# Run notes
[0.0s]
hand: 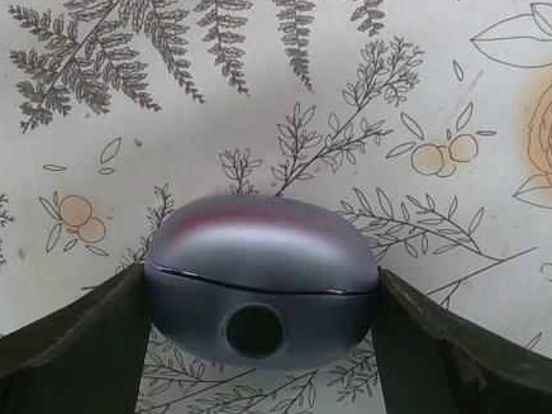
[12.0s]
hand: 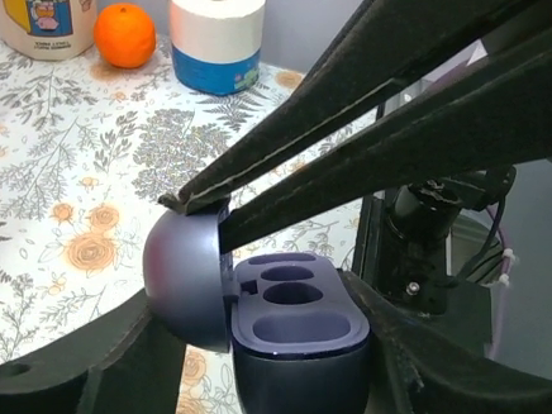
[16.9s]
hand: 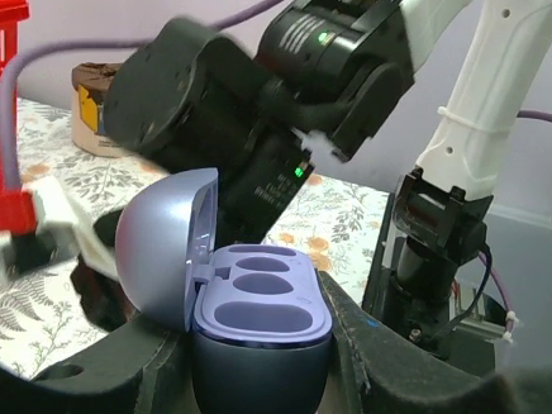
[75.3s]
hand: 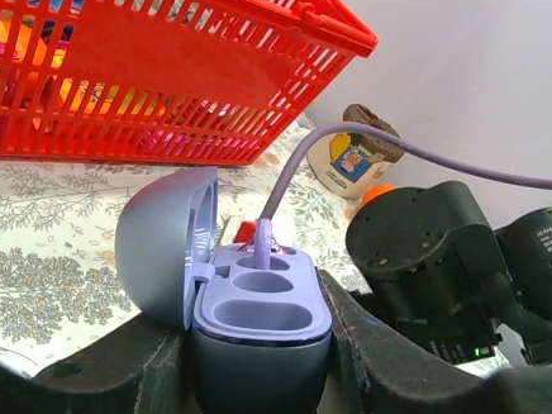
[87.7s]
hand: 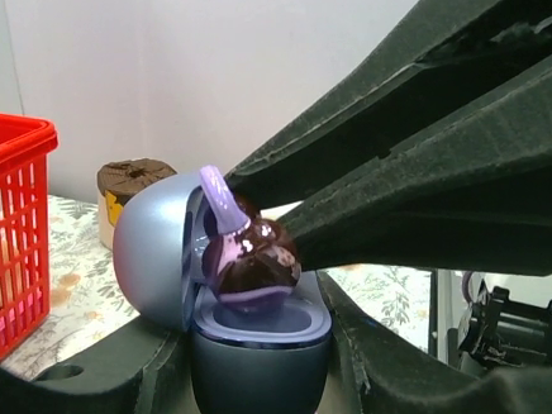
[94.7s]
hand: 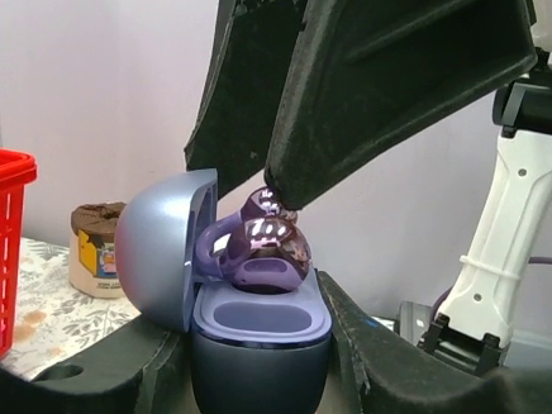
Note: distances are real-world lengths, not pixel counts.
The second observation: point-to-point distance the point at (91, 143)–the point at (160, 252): 48 cm
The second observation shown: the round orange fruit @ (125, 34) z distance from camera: 59 cm
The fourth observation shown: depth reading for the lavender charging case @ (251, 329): 9 cm
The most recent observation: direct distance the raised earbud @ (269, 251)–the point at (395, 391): 5 cm
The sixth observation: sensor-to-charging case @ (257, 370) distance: 8 cm
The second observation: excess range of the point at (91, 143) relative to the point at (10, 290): 13 cm
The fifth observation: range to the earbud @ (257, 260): 9 cm
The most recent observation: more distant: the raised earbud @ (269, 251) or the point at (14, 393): the raised earbud @ (269, 251)
